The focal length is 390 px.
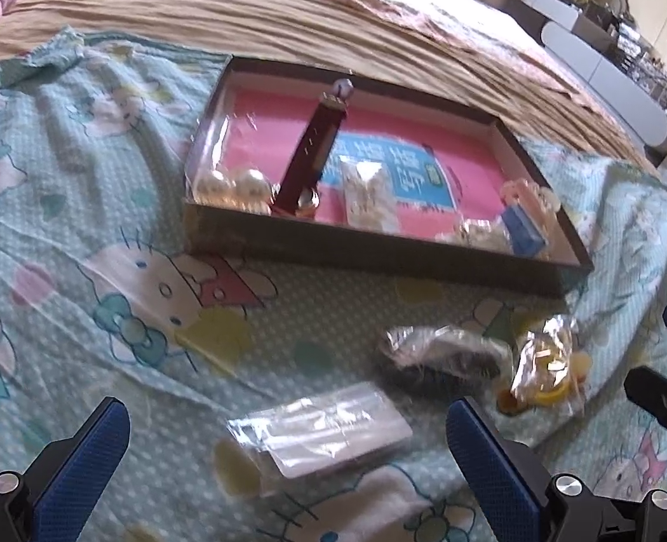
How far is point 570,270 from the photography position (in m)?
0.26

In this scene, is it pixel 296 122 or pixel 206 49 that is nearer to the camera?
pixel 296 122

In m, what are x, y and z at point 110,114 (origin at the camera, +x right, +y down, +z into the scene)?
(-0.192, -0.143, 0.286)

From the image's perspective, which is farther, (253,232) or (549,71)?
(549,71)

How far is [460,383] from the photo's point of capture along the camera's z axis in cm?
19.9

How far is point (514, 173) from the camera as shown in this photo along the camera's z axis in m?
0.37

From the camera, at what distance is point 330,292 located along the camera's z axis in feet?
0.75

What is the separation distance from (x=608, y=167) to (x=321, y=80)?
44.3 centimetres

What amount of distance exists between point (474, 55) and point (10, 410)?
847 mm

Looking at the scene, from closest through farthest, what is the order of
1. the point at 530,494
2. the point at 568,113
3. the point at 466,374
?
the point at 530,494
the point at 466,374
the point at 568,113

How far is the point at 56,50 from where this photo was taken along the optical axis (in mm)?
330

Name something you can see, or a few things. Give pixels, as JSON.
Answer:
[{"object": "flat clear packet", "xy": [324, 438]}]

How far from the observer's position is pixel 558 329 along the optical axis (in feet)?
0.76

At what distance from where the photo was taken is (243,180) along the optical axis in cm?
21.5

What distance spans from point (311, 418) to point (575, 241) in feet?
0.87

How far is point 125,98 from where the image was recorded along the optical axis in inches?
11.71

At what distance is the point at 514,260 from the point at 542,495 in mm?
198

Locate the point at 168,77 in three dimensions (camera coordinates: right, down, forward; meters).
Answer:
(-0.161, -0.202, 0.340)
